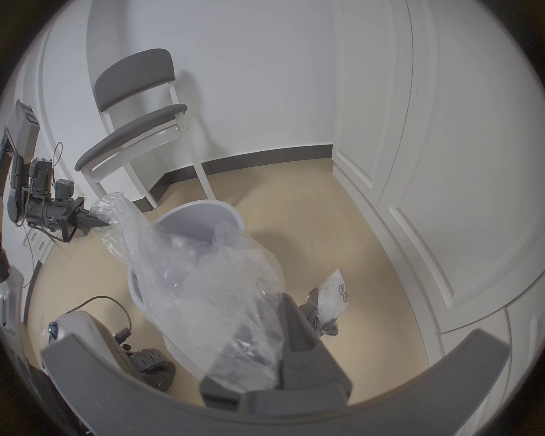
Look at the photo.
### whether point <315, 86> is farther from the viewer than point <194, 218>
Yes

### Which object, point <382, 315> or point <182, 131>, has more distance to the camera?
Point <182, 131>

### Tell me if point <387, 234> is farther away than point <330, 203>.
No

